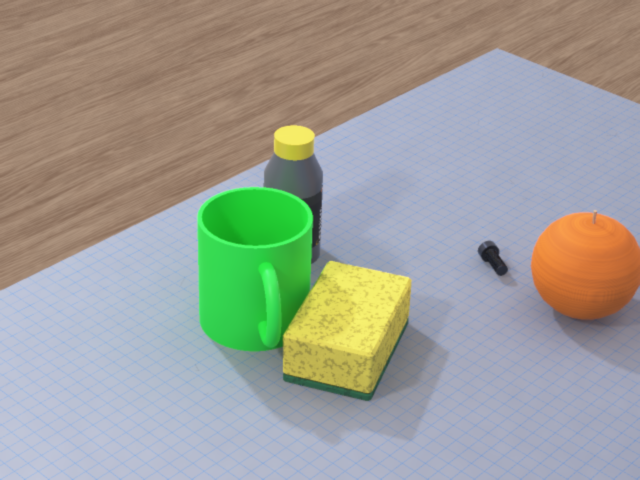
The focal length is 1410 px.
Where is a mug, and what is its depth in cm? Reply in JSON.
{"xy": [252, 274], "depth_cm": 96.3}
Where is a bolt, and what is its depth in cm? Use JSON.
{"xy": [492, 257], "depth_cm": 108.9}
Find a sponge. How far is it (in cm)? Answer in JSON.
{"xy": [347, 330], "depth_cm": 95.5}
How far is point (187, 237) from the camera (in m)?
1.12
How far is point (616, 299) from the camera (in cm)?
100.8
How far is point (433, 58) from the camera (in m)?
3.56
